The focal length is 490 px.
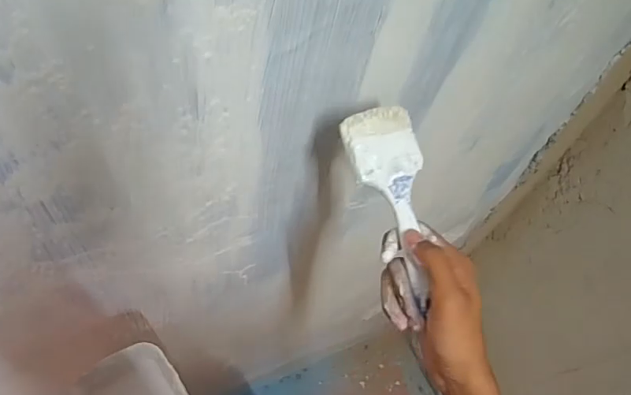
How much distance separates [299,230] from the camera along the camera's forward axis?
600 millimetres

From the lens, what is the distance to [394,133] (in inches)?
15.17

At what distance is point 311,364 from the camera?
5.101ft

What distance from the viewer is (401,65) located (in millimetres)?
400

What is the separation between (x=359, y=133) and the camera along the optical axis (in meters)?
0.372

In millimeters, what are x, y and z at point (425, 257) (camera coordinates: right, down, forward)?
(82, 42, 350)

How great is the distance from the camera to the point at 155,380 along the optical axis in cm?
51.0

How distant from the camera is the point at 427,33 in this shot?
14.84 inches

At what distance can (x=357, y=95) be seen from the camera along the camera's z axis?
0.412 m

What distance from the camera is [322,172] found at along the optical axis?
1.657 ft

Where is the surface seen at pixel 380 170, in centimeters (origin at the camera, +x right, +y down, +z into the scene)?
(5.0, -2.2, 37.3)
